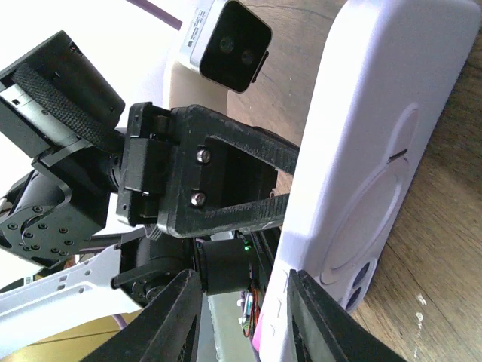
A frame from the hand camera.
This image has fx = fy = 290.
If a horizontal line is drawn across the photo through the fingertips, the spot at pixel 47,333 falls below it.
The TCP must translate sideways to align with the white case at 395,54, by 4.1 centimetres right.
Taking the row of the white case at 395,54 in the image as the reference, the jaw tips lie below it.
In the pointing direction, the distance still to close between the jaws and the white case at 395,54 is 1.6 centimetres.
